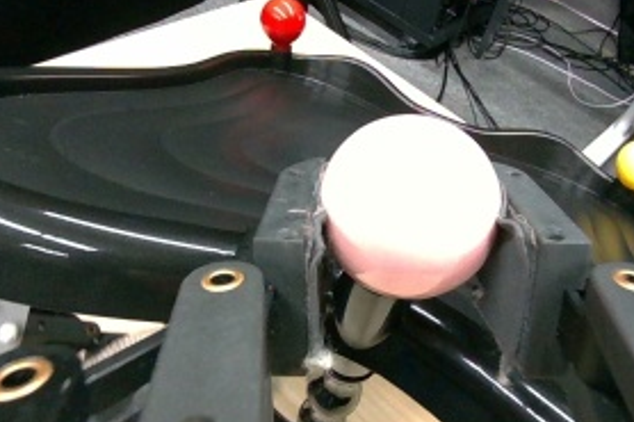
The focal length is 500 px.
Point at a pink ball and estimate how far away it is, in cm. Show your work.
Pixel: (411, 199)
Opposite edges: (322, 206), (500, 206)
Size in pixels = 500 − 322 = 178 px
True size ≈ 3.0 cm
Depth = focal length × true size / size in pixels = 500 × 3.0 / 178 = 8.4 cm
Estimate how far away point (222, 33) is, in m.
0.547
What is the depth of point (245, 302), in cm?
6.5
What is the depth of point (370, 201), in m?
0.082
